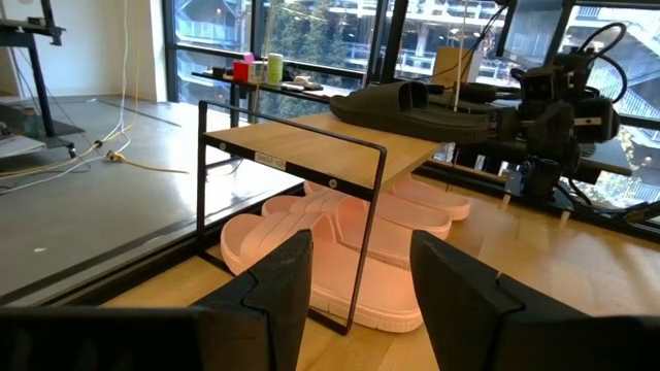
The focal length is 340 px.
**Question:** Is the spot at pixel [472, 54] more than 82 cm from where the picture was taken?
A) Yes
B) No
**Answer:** A) Yes

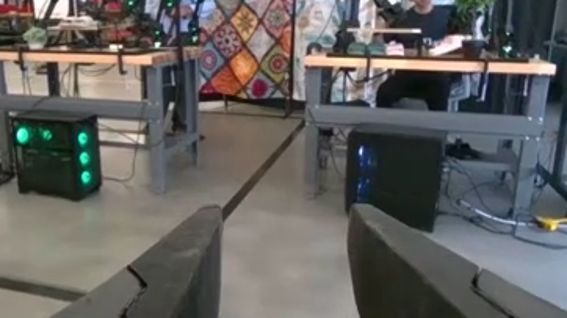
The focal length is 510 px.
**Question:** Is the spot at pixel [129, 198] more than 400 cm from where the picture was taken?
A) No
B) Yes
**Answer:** A) No

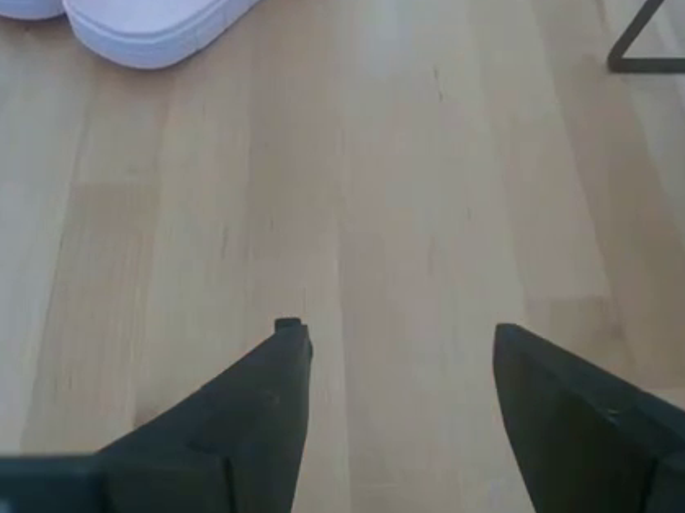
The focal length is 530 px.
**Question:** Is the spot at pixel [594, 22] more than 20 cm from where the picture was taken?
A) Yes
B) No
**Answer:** A) Yes

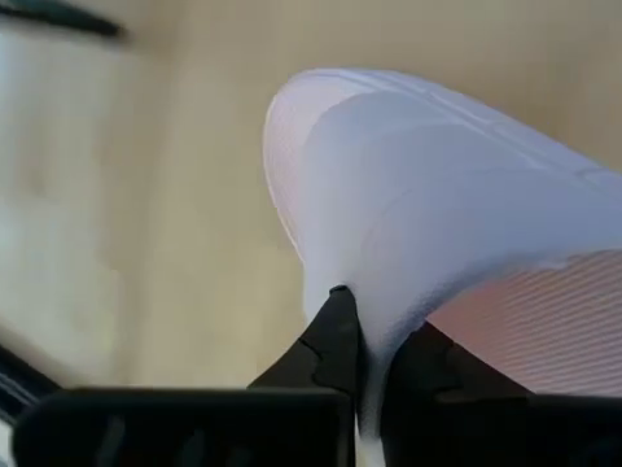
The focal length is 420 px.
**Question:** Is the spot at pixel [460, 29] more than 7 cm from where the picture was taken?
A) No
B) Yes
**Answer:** B) Yes

